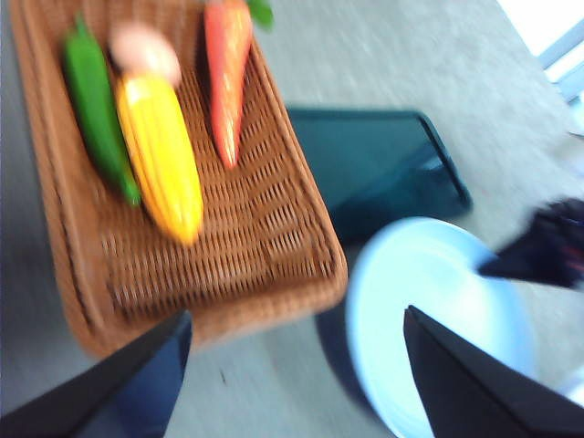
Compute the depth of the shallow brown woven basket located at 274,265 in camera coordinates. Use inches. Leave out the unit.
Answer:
14.0
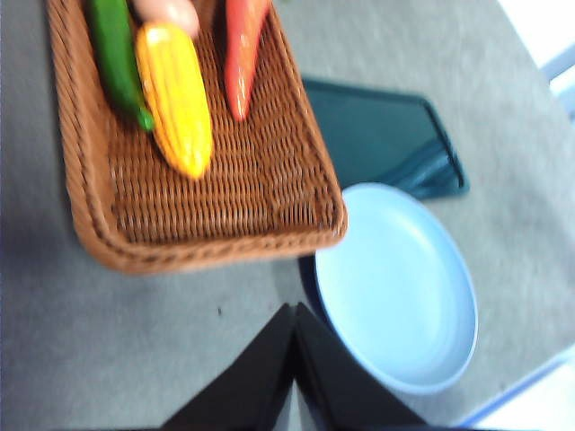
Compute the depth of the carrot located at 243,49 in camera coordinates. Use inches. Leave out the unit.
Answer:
14.7
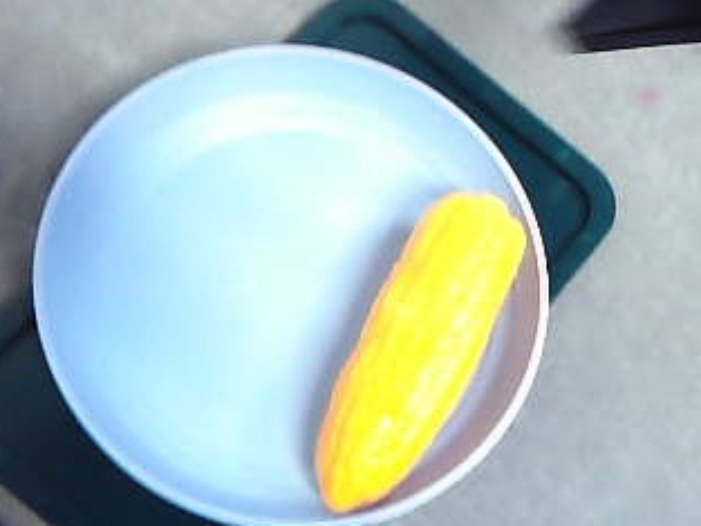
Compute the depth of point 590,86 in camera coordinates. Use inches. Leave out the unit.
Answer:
19.3
